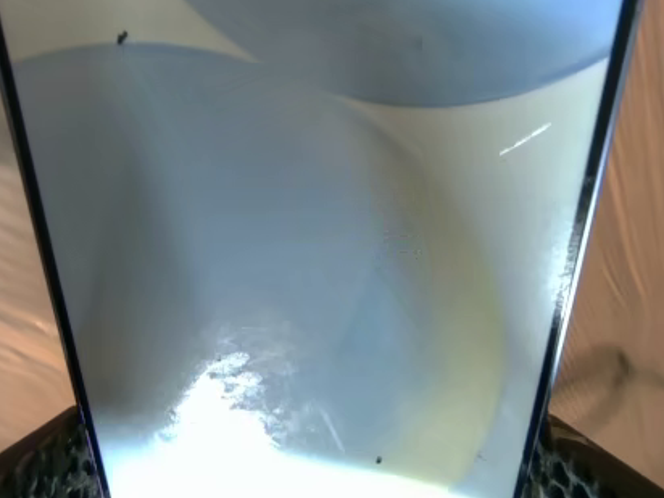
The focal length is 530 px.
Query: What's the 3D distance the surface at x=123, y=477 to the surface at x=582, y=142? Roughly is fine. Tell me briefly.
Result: It's about 87 mm.
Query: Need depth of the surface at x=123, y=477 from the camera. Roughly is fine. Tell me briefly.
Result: Depth: 88 mm.
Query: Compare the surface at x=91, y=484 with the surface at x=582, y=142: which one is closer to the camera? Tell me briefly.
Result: Looks like the surface at x=582, y=142.
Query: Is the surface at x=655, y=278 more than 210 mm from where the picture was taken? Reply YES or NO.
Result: YES
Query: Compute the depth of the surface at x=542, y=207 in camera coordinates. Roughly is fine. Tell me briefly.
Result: The depth is 68 mm.
